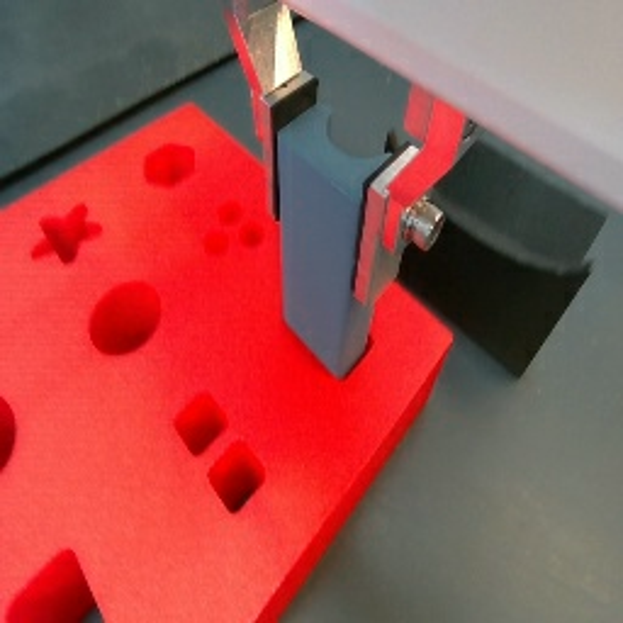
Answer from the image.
- What's the front-to-back distance from the point at (64, 592) to the point at (456, 419), relative to the camera?
- 0.068 m
- What distance is the point at (171, 519) from the camera at?
- 0.145 m
- How far is the point at (607, 302) from where the picture was taken?
- 0.264 m
